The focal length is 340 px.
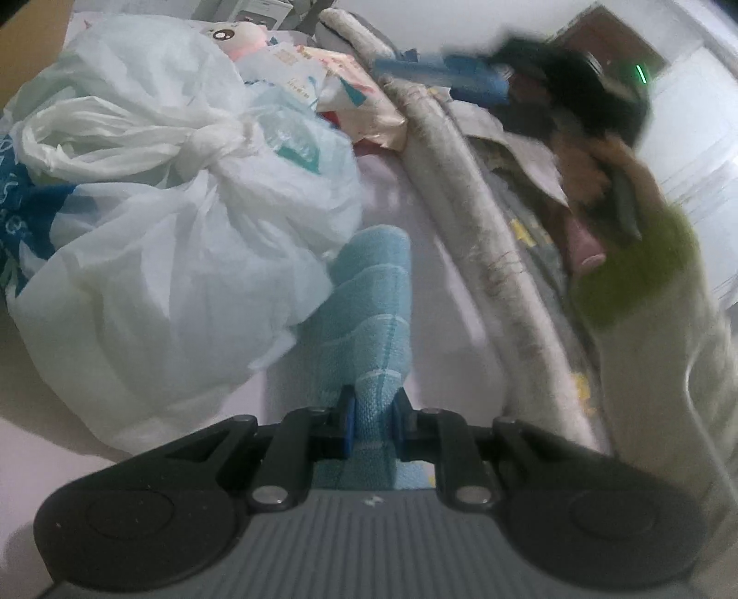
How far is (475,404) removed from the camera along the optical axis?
276mm

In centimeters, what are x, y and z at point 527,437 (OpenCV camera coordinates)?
(4.1, 3.4, 8.0)

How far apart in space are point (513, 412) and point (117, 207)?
1.135 ft

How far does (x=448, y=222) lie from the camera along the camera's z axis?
13.54 inches

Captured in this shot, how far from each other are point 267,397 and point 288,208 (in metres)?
0.10

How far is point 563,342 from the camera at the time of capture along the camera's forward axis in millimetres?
384

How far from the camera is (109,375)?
0.292 feet

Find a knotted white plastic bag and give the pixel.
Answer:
(184, 230)

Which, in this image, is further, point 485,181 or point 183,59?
point 485,181

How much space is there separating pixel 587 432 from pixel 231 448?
0.38 meters

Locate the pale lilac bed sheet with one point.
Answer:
(415, 240)

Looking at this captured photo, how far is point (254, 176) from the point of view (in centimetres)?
11.3

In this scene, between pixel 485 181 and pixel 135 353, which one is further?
pixel 485 181

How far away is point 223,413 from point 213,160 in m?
0.12

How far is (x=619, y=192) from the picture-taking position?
0.635 feet

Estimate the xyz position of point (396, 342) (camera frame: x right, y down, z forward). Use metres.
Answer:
(0.009, 0.012, 0.134)

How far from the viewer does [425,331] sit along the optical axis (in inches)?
10.76

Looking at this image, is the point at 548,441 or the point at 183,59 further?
the point at 183,59

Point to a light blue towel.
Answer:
(369,314)

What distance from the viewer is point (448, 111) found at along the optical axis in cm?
37.8

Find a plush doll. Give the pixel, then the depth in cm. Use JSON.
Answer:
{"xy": [240, 36], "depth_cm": 20.4}
